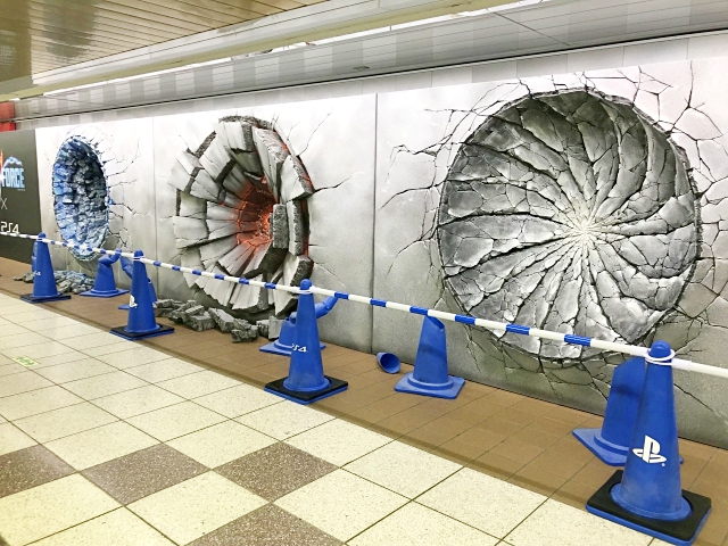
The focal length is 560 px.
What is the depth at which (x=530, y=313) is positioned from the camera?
4445 millimetres

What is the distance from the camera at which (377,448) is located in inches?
138

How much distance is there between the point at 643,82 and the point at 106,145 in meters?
7.27

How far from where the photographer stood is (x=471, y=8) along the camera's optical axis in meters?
3.16

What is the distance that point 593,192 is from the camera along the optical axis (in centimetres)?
412

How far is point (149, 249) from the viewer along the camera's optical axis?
7.72m

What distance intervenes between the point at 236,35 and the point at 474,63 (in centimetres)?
197

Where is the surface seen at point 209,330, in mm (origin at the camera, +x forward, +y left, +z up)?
(6316, 1732, -645)

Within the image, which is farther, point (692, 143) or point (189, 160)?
point (189, 160)

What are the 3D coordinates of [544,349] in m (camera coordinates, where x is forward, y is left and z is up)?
(4.25, -1.36, -0.58)

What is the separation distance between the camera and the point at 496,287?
4586 millimetres

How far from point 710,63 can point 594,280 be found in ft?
5.10

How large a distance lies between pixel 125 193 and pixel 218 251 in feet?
7.38

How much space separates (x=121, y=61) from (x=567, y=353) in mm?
4465

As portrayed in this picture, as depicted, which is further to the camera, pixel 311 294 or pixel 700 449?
pixel 311 294

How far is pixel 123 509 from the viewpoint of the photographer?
277 cm

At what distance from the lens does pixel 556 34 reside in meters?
3.87

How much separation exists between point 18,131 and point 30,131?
0.49 m

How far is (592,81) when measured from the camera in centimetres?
382

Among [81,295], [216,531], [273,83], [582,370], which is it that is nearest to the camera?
[216,531]

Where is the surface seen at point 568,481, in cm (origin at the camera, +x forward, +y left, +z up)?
(314, -114, -117)

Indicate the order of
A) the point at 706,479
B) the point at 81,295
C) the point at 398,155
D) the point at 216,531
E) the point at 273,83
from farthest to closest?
the point at 81,295
the point at 273,83
the point at 398,155
the point at 706,479
the point at 216,531

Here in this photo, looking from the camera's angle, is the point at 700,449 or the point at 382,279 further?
the point at 382,279
